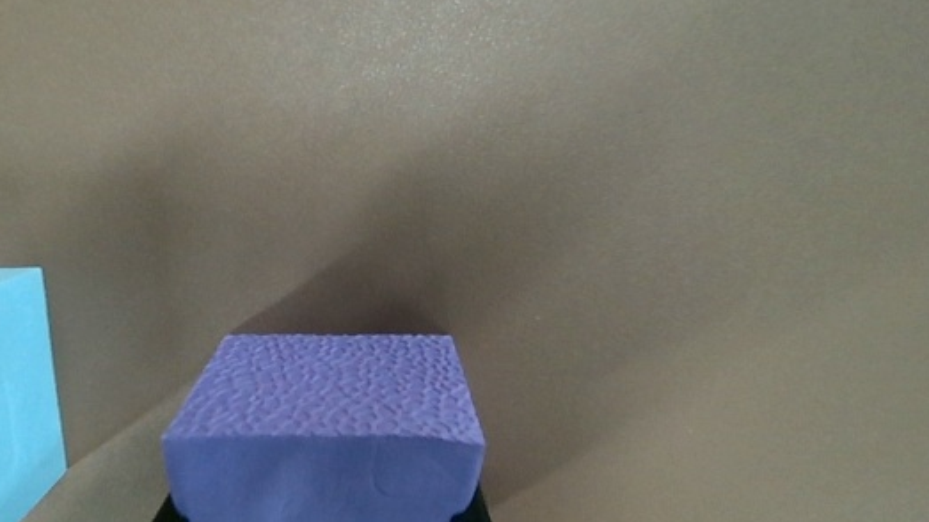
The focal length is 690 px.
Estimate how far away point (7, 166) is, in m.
0.175
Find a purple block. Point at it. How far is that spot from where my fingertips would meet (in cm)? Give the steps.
Where the fingertips would meet: at (328, 494), depth ≈ 16.4 cm
Purple block: at (324, 455), depth ≈ 12.5 cm
Ahead = object depth - fingertip depth = 12.5 - 16.4 = -3.9 cm
Right of the fingertips ≈ 0.2 cm
Down from the fingertips ≈ -2.1 cm
Distance = √(ahead² + right² + down²) = √((-3.9)² + 0.2² + (-2.1)²) = 4.4 cm
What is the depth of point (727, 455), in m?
0.187
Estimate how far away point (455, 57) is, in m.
0.170
